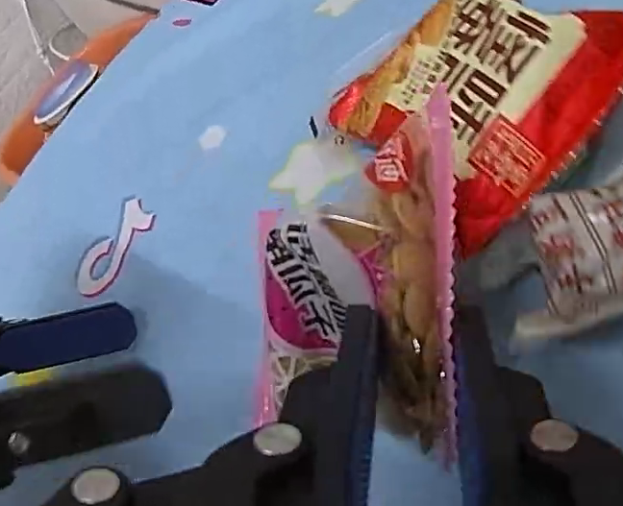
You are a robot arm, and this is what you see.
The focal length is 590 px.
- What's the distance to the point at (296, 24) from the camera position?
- Around 31.5 centimetres
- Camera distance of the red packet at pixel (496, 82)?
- Around 14.5 centimetres
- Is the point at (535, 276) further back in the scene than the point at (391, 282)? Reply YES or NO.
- YES
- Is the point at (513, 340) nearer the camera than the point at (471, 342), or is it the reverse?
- The point at (471, 342)
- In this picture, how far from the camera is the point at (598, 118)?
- Around 13.0 centimetres
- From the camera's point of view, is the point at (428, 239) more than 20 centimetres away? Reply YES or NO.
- NO
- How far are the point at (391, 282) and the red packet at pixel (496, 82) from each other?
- Around 6.3 centimetres
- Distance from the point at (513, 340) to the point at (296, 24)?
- Around 23.6 centimetres
